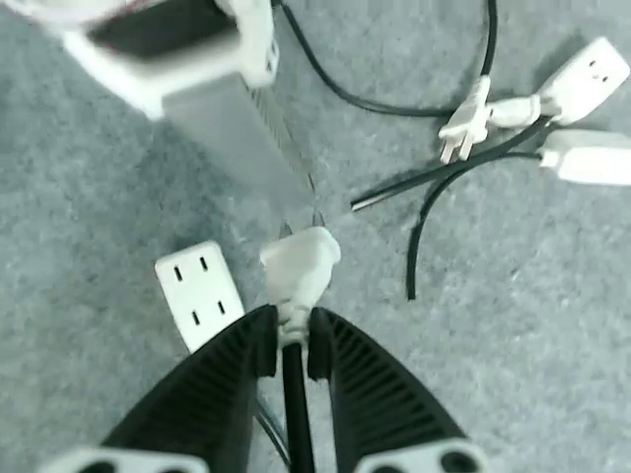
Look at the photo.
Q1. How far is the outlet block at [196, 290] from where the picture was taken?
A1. The outlet block at [196, 290] has a depth from the camera of 200 millimeters.

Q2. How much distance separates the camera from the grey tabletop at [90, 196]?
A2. The grey tabletop at [90, 196] appears at a camera distance of 214 millimeters.

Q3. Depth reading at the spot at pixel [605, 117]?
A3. The camera depth at the spot at pixel [605, 117] is 276 millimeters.

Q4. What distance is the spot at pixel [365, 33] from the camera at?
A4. The spot at pixel [365, 33] sits 255 millimeters from the camera.

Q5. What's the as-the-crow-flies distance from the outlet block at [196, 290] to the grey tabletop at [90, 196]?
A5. The Euclidean distance from the outlet block at [196, 290] to the grey tabletop at [90, 196] measures 71 millimeters.

